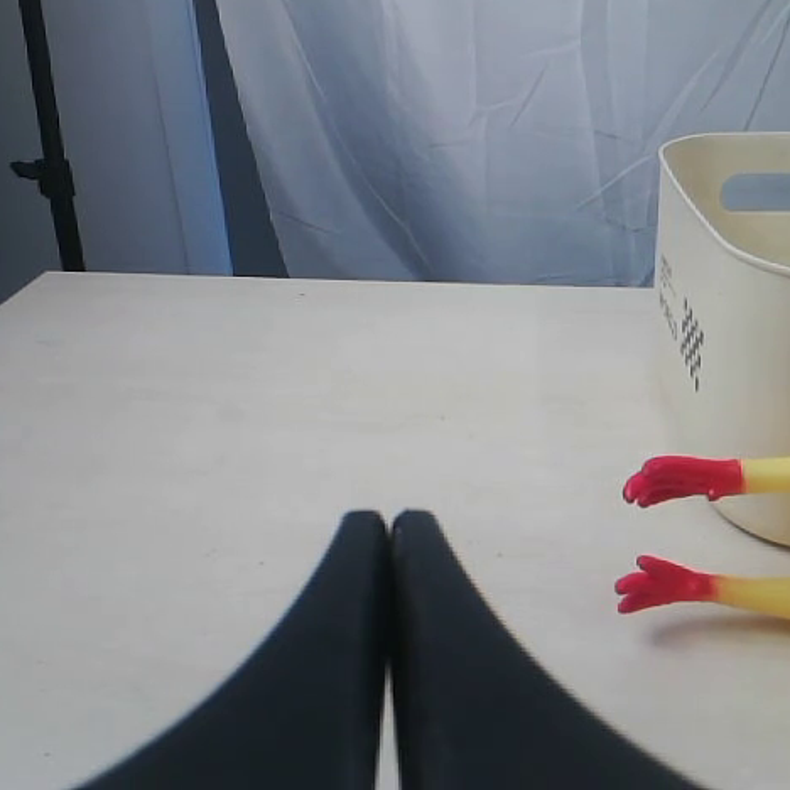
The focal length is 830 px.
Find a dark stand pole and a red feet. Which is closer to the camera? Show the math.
Dark stand pole: pixel (53, 174), depth: about 80.7 cm
Red feet: pixel (660, 583), depth: about 34.5 cm
Comparison: 34.5 < 80.7
Closer: red feet
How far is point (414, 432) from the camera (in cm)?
50.1
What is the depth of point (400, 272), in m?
0.98
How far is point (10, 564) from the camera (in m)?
0.41
